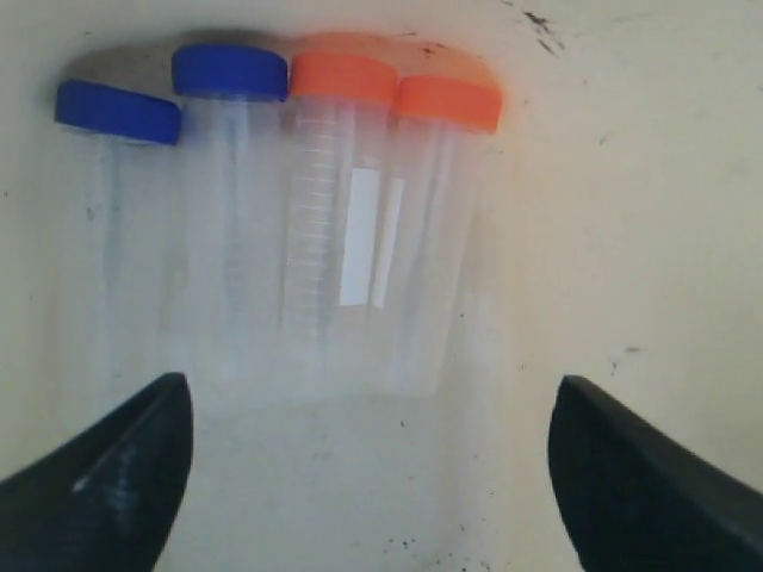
If the blue cap at pixel (88,106) rolls and bumps the orange-red cap at pixel (467,104), does the orange-red cap at pixel (467,104) get pushed left or right as the camera sees it?
Answer:
right
If you packed items into a bag while scanning the picture left to right, would the blue cap at pixel (88,106) go in after the orange-red cap at pixel (467,104)?
Answer:
no
